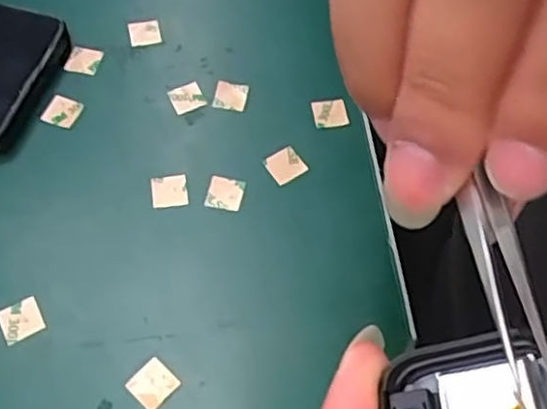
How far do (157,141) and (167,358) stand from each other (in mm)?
100

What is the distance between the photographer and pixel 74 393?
0.26 m

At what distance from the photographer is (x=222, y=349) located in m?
0.27

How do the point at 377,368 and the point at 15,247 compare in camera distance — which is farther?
the point at 15,247

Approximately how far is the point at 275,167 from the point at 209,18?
98 millimetres

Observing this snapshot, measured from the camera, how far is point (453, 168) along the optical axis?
0.410ft

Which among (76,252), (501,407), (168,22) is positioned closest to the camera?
(501,407)

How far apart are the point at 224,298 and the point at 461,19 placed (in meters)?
0.18

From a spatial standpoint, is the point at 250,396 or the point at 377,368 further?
the point at 250,396

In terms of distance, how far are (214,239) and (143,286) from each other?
1.37 inches

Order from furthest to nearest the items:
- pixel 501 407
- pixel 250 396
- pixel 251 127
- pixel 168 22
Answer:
1. pixel 168 22
2. pixel 251 127
3. pixel 250 396
4. pixel 501 407

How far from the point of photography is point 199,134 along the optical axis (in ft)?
1.02

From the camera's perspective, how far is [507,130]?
117mm

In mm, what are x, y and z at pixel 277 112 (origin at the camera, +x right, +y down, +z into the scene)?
(2, -44, 322)

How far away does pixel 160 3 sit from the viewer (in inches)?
14.00

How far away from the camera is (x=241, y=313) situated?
0.27 metres

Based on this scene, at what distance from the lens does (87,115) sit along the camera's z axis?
1.045ft

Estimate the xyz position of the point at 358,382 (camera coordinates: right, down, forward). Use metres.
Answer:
(0.017, 0.035, 0.136)

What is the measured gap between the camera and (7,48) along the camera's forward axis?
31.9 cm

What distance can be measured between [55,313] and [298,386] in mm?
100

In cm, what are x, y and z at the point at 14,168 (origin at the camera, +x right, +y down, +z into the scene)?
(-11.6, -1.6, 30.4)
